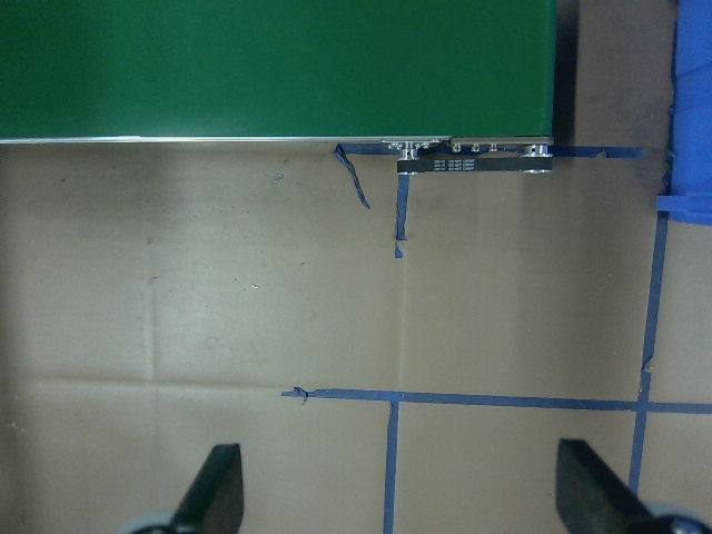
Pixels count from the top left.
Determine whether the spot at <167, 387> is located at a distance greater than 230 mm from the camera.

yep

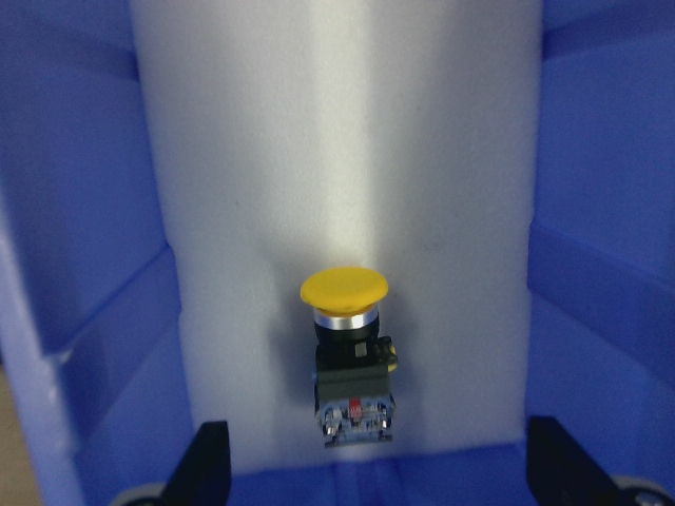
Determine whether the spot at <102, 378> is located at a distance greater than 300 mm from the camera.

nope

